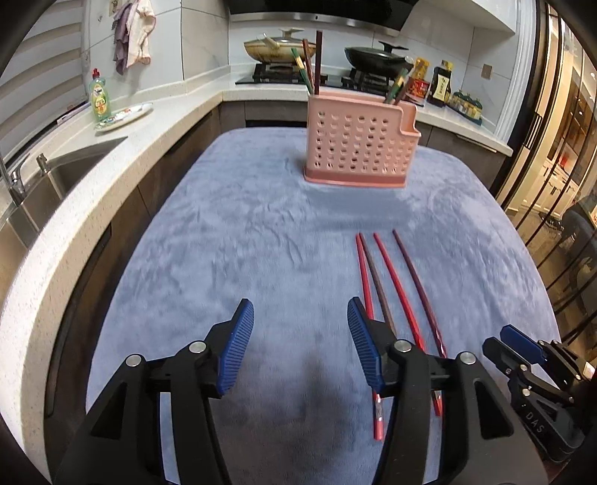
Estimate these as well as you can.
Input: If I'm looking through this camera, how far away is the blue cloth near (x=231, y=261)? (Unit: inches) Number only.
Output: 10.1
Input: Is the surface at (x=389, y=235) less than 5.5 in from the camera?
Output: No
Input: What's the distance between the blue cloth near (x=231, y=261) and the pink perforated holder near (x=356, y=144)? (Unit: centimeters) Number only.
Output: 24.4
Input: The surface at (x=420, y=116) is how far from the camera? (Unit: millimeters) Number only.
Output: 666
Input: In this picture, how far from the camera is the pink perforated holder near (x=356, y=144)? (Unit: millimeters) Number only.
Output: 317
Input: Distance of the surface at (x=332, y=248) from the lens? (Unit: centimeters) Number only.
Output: 27.6
